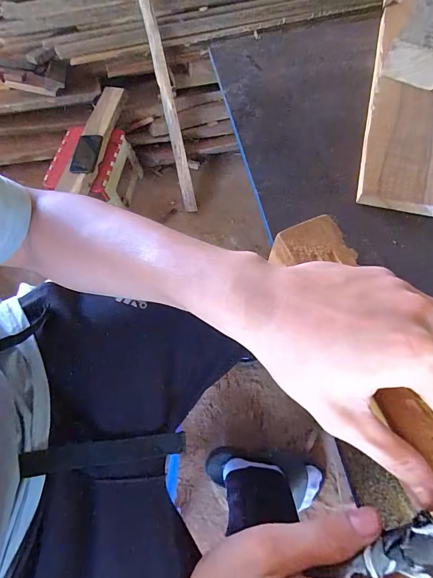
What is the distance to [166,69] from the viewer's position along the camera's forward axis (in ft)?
3.43

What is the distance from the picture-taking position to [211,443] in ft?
3.08

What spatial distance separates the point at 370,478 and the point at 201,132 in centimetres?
116.8

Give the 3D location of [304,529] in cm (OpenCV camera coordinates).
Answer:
(4.7, 13.0, 20.9)

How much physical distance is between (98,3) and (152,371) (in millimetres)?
1259

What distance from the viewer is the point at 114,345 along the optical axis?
0.45 m

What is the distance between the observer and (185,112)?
1.16 meters

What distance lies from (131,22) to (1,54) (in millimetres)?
690

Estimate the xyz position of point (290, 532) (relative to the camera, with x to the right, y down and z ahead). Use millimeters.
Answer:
(40, 131, 209)

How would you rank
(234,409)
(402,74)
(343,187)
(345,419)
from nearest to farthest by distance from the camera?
(345,419)
(343,187)
(402,74)
(234,409)

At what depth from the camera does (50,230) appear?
27.8 centimetres

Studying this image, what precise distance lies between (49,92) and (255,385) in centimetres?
120.5

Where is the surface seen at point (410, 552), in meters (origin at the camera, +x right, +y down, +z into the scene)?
(0.092, 0.124, 0.186)

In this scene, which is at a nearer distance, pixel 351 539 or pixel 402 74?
pixel 351 539

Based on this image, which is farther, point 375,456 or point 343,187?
point 343,187

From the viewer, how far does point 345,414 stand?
0.19 m

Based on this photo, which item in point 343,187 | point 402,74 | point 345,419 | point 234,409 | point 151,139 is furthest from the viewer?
point 151,139

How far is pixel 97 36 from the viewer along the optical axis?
105.5 centimetres

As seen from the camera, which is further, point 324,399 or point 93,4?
point 93,4

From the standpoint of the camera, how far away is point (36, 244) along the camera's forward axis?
289 mm

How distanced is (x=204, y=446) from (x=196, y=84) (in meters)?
1.12

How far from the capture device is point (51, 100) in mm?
1149

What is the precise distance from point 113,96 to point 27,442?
98.8 cm
